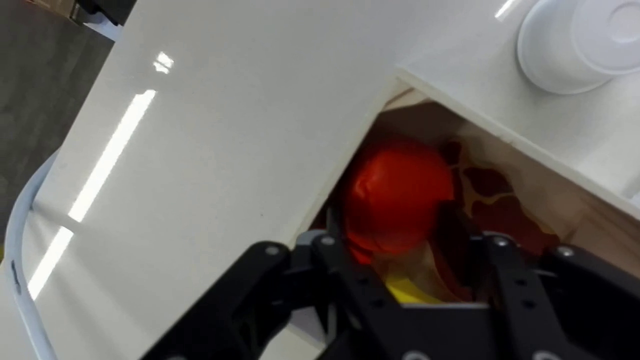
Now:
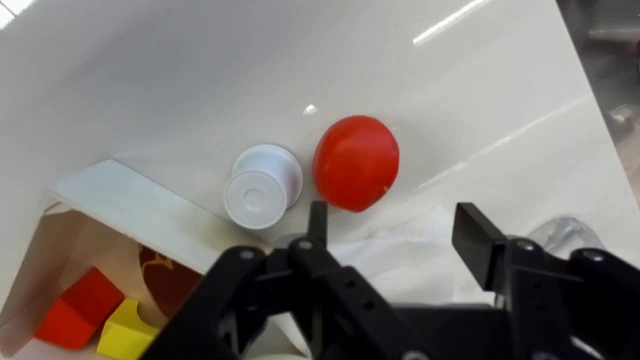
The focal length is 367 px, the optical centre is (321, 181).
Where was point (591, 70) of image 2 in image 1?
out of view
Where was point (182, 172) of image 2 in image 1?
[444, 71]
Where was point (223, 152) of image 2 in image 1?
[499, 22]
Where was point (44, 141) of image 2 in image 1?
[272, 88]
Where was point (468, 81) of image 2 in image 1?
out of view
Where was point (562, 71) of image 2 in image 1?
out of view
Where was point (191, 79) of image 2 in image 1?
out of view
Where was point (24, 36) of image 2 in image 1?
out of view
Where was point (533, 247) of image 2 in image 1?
on the gripper
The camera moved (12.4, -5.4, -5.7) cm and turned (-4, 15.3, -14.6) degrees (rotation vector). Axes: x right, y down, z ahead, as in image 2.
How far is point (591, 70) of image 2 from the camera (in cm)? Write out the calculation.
Same point in image 1: out of view, so can't triangulate
Depth ≈ 41.0 cm
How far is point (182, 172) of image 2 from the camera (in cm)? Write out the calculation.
Same point in image 1: (444, 71)
Lens distortion: small
Corrected for the turn = (444, 71) rotated by (4, -15.3, 14.6) degrees = (370, 72)
Disparity in x = 370 − 182 = 188 px
Pixels from centre = 370 − 321 = 49 px
Depth = (focal length × move right − pixels from centre × move ahead) / disparity = (367 × 12.4 − 49 × (-5.7)) / 188 = (4550.8 − (-279.3)) / 188 = 4830.1 / 188 = 25.7 cm
